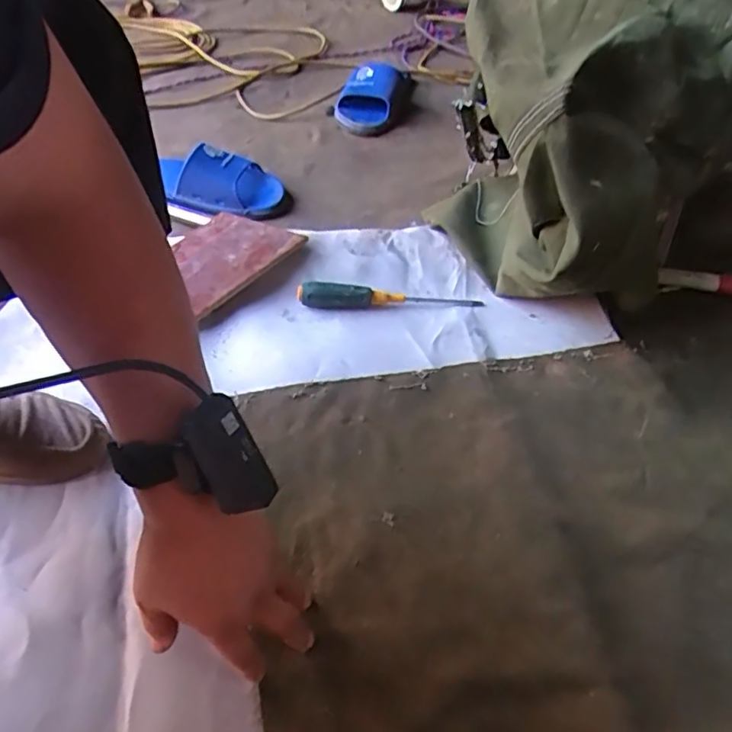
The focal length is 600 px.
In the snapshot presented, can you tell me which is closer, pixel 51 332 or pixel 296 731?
pixel 51 332

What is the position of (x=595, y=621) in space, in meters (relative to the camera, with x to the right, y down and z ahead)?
(0.187, 0.208, 0.485)

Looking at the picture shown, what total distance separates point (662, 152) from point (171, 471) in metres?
0.545

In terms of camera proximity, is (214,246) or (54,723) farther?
(214,246)

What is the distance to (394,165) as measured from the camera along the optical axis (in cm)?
93.0

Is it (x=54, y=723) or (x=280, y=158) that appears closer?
(x=54, y=723)

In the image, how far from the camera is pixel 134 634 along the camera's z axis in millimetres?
483

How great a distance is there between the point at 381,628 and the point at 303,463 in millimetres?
178

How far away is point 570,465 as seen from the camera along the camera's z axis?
1.916ft

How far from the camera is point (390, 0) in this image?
1503mm

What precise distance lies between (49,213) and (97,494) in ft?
1.137

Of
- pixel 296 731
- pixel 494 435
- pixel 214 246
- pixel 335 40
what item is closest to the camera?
pixel 296 731

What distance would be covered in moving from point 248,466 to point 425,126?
0.852 meters

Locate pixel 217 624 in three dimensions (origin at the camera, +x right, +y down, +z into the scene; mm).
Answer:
(-100, 173, 400)

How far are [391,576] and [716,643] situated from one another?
26.4 centimetres

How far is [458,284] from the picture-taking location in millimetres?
755

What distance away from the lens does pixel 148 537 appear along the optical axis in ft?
1.250

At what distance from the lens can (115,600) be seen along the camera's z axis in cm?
49.8

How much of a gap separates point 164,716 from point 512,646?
0.273 m

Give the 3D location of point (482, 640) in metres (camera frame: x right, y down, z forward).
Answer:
(0.094, 0.221, 0.479)

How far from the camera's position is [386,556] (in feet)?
1.719

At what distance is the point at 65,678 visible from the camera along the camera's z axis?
1.522ft

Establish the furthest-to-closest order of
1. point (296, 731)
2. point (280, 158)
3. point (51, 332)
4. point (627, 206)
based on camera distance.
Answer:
point (280, 158), point (627, 206), point (296, 731), point (51, 332)
